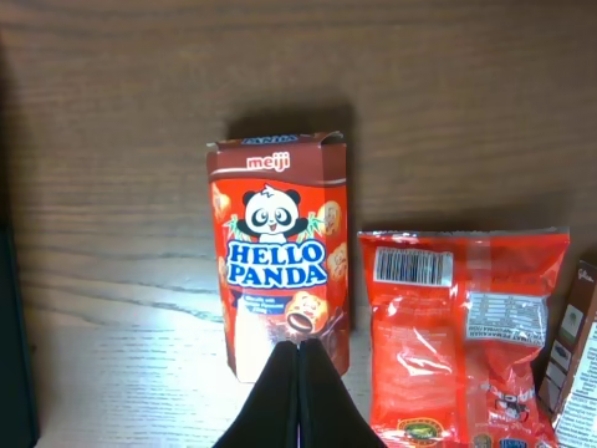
<question>Estimate the camera's range to the red foil packet located at x=464, y=330. Report lengths in meters.</question>
<answer>0.228m</answer>
<question>How much distance separates the camera from the red Hello Panda box located at x=277, y=249? Report lengths in meters.</question>
<answer>0.226m</answer>
<question>Please give distance of the point at x=453, y=329 from the red foil packet located at x=464, y=330. Report lengths in meters.</question>
<answer>0.006m</answer>
